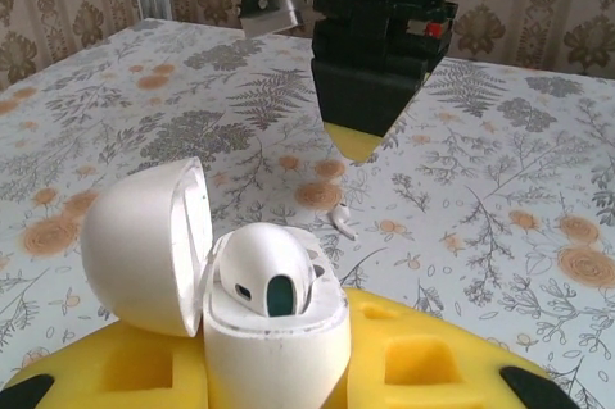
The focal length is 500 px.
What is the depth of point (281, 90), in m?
0.605
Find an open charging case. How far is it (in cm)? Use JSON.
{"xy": [281, 344], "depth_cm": 5.9}
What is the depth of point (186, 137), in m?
0.517
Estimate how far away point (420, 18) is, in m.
0.247
